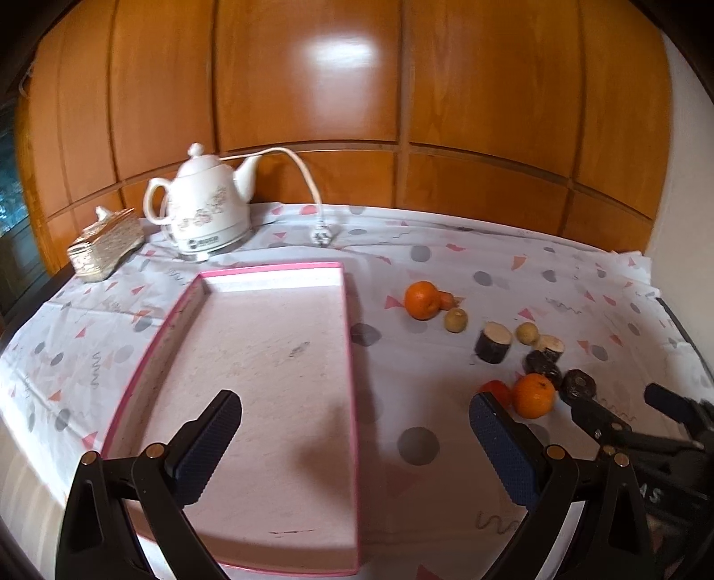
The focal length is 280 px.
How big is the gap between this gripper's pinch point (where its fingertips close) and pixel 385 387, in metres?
0.094

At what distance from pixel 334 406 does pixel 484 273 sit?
30.0 cm

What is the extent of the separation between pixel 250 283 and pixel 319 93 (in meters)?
0.372

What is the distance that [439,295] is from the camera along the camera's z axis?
0.285 m

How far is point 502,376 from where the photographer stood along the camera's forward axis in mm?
227

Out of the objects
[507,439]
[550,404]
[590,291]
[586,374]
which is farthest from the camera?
[590,291]

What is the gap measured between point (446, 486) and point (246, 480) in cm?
13.4

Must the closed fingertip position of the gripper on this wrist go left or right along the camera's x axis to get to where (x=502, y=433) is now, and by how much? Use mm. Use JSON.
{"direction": "right", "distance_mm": 50}

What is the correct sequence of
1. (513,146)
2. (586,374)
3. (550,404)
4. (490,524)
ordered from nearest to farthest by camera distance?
(490,524) < (550,404) < (586,374) < (513,146)

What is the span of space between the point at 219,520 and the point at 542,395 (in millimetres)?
251

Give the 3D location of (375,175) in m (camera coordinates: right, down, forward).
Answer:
(0.040, -0.258, 0.475)

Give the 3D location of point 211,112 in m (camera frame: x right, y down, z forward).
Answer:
(-0.298, -0.414, 0.401)

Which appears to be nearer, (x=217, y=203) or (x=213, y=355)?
(x=213, y=355)

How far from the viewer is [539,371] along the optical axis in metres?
0.200

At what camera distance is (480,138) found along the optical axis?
1.304 ft

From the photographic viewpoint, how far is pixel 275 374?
222 mm

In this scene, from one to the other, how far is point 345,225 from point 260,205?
18.6cm

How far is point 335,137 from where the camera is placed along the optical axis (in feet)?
1.428

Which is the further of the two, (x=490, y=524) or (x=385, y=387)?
(x=385, y=387)

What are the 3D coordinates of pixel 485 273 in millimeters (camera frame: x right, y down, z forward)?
(195, -57, 373)

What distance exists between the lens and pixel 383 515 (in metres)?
0.135

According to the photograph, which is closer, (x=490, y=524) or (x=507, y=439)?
(x=507, y=439)

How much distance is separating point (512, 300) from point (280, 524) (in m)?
0.361

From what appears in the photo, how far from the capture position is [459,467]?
15.9cm

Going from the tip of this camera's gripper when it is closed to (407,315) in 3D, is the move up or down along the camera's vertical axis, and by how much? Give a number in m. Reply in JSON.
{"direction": "up", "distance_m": 0.031}

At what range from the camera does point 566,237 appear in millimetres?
474

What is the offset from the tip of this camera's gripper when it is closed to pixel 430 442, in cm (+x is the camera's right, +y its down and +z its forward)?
(5.5, 6.0, 4.6)
